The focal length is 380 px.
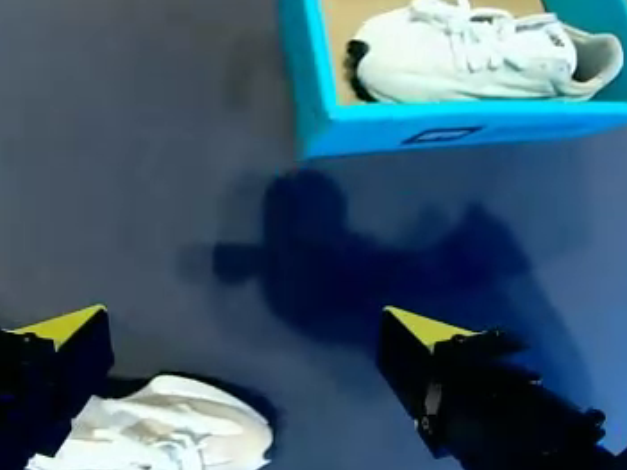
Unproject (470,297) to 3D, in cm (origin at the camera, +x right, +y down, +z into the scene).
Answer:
(16.4, 6.8, 36.6)

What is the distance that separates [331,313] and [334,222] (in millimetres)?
84

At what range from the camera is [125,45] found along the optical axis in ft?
0.97

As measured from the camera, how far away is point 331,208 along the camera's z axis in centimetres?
33.7

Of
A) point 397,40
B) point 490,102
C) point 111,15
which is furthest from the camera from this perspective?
point 111,15

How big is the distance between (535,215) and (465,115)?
0.773ft

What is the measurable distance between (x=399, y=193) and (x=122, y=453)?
12.86 inches

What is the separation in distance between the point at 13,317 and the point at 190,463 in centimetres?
23.5

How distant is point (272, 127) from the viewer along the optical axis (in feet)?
1.06

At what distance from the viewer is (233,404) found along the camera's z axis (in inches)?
11.90

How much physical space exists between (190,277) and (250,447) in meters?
0.16

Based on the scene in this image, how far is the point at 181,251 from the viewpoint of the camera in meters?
0.32

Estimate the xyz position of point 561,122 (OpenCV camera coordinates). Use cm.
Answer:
(22.0, -8.4, 26.4)

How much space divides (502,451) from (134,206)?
326 mm

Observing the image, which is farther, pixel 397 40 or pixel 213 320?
pixel 213 320

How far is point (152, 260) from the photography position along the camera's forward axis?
0.32 meters

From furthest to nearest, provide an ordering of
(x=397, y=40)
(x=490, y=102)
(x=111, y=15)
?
(x=111, y=15) > (x=397, y=40) > (x=490, y=102)

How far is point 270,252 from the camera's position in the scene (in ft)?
1.09

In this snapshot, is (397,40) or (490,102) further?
(397,40)

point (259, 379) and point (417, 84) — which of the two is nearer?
point (417, 84)

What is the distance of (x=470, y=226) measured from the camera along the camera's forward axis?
361 millimetres

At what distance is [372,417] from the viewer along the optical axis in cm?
35.7

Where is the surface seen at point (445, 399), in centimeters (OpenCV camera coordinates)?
(3.3, 4.1, 8.2)
